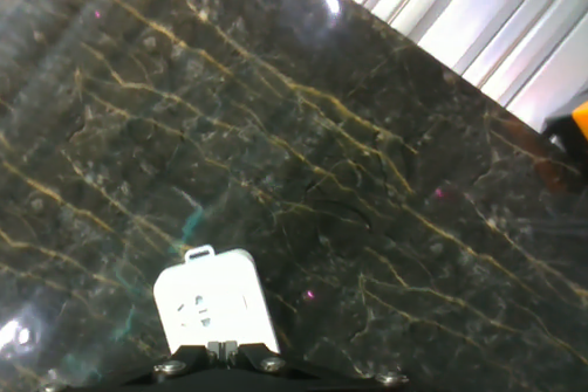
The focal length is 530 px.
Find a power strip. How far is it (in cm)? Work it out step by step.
Pixel: (212, 307)
Opposite edges: (162, 323), (262, 293)
Size in pixels = √((262 − 162)² + (323 − 293)²) = 104 px
Physical size ≈ 7.1 cm
Distance from the camera = focal length × physical size / size in pixels = 530 × 7.1 / 104 = 36.2 cm
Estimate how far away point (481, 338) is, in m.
0.384
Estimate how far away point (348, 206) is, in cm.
38.0
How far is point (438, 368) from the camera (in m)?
0.387
